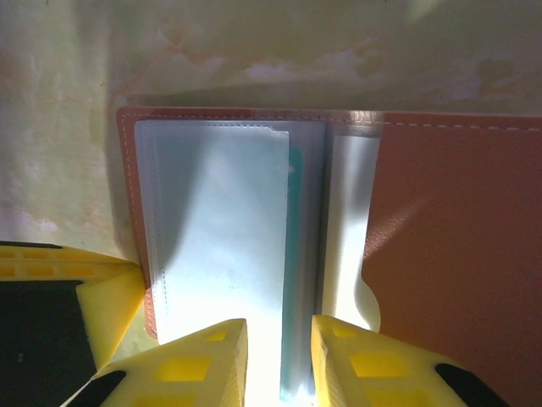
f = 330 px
Ranking the teal credit card at (295, 280) and the surface at (439, 153) by depth, the farther comes out as the teal credit card at (295, 280).
Of the surface at (249, 132) and the surface at (190, 104), the lower depth value goes to the surface at (249, 132).
The surface at (332, 104) sits 9.4 cm from the camera.
The surface at (210, 158) sits 9.6 cm from the camera.
In camera coordinates, the surface at (329, 344) has a depth of 7.3 cm.
From where the picture was taken, the surface at (182, 157) is about 10.2 cm away.
